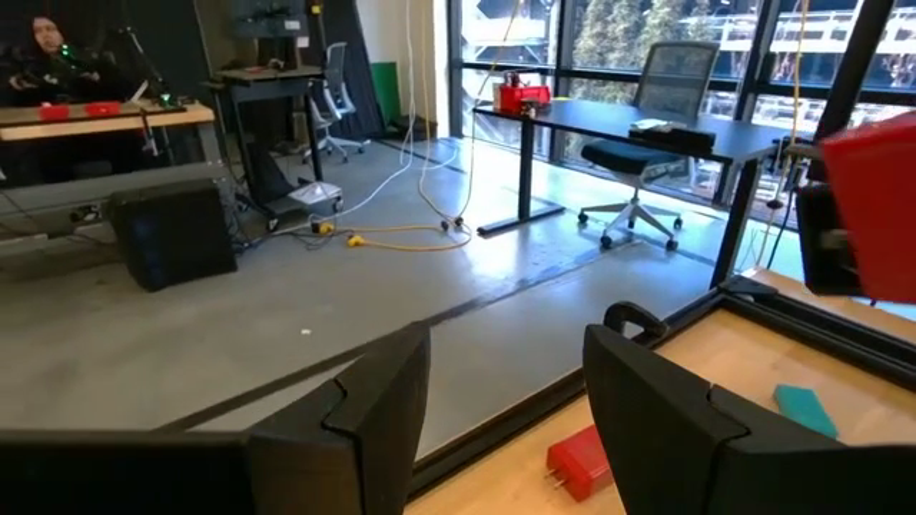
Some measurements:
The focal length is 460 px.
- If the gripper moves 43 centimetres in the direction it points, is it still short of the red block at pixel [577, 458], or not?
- No
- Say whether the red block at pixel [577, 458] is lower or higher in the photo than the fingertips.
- Lower
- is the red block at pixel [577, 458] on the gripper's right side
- Yes
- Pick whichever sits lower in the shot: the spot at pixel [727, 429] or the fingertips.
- The spot at pixel [727, 429]
